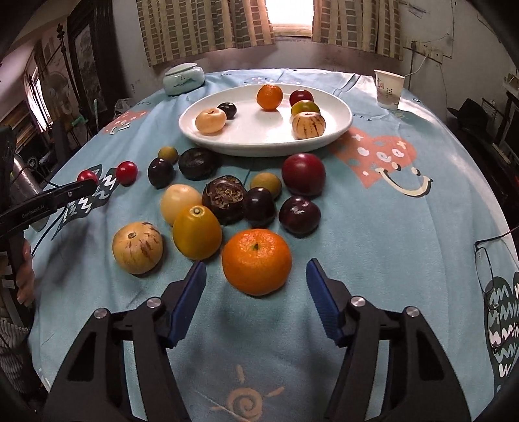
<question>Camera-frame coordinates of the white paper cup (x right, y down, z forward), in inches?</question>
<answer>(10.8, -10.4, 11.0)</answer>
